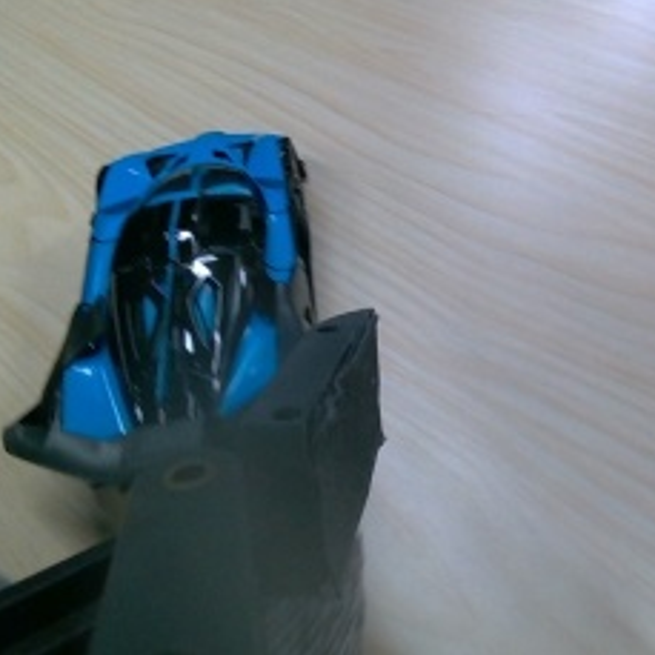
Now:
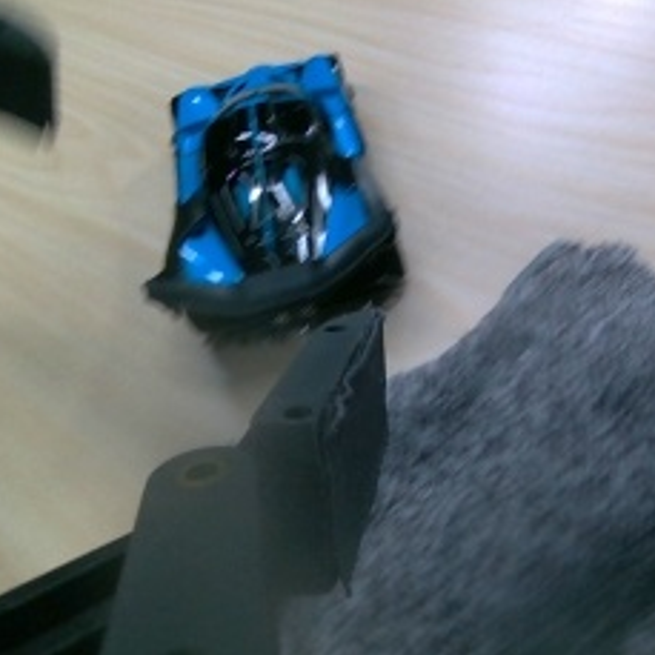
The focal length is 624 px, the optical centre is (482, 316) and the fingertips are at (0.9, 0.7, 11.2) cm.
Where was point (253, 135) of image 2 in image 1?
[171, 237]
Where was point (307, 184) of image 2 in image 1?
[221, 307]
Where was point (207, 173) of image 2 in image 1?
[115, 275]
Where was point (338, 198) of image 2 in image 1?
[254, 329]
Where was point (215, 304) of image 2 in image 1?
[90, 470]
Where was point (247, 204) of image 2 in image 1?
[150, 326]
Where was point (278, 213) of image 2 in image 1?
[183, 341]
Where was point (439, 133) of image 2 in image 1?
[392, 234]
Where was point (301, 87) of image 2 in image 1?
[246, 170]
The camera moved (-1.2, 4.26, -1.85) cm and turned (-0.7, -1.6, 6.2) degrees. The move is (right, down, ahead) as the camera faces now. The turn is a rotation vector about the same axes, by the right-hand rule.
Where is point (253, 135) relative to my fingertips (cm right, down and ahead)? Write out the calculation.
In image 1: (171, 237)
Lens distortion: small
Without the rotation = (171, 237) rotated by (0.7, 1.6, -6.2) degrees = (185, 263)
Shift in y = 263 - 135 = 128 px
Pixels from centre = 263 - 316 = -53 px
Depth = (focal length · move down - pixels from centre · move ahead) / shift = (624 · 4.26 - (-53) · (-1.85)) / 128 = (2658.24 - 98.05) / 128 = 2560.19 / 128 = 20.0 cm
Right of the camera = (x - centre x) · depth / focal length = (253 - 482) · 20.0 / 624 = -7.3 cm
Down from the camera = (y - centre y) · depth / focal length = (135 - 316) · 20.0 / 624 = -5.8 cm
From the fingertips = (right, down, depth) - fingertips = (-7.3, -5.8, 20.0) - (0.9, 0.7, 11.2) = (-8.2, -6.5, 8.8) cm
Between the fingers? no
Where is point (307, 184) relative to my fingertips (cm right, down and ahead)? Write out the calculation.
In image 1: (221, 307)
Lens distortion: small
Without the rotation = (221, 307) rotated by (0.7, 1.6, -6.2) degrees = (241, 327)
Shift in y = 327 - 184 = 143 px
Pixels from centre = 327 - 316 = 11 px
Depth = (focal length · move down - pixels from centre · move ahead) / shift = (624 · 4.26 - 11 · (-1.85)) / 143 = (2658.24 - (-20.35)) / 143 = 2678.59 / 143 = 18.7 cm
Right of the camera = (x - centre x) · depth / focal length = (307 - 482) · 18.7 / 624 = -5.2 cm
Down from the camera = (y - centre y) · depth / focal length = (184 - 316) · 18.7 / 624 = -4.0 cm
From the fingertips = (right, down, depth) - fingertips = (-5.2, -4.0, 18.7) - (0.9, 0.7, 11.2) = (-6.1, -4.7, 7.5) cm
Between the fingers? no
